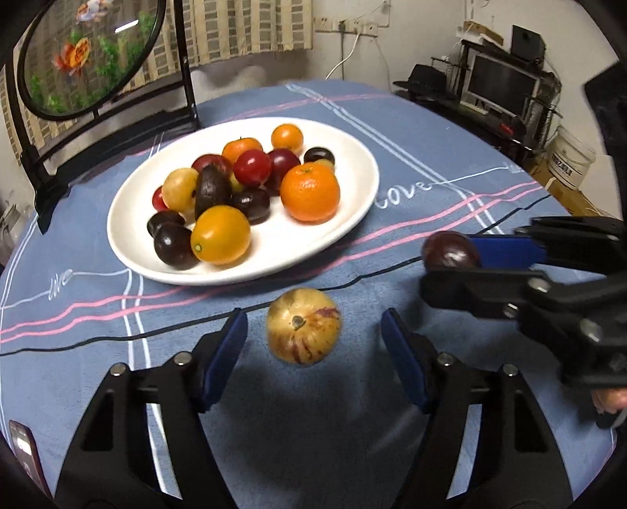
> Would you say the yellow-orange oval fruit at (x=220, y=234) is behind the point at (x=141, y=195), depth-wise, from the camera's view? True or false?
false
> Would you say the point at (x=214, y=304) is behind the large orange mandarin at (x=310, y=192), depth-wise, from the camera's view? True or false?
false
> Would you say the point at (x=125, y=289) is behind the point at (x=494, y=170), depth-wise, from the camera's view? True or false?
false
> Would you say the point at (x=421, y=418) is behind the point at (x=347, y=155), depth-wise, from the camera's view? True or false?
false
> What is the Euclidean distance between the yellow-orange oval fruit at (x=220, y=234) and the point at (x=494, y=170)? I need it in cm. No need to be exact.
34cm
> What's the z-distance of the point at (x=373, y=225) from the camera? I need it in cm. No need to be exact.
19cm
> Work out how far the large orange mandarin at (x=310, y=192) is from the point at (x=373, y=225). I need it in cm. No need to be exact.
6cm
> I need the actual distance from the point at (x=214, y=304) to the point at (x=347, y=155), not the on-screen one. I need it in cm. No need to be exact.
19cm
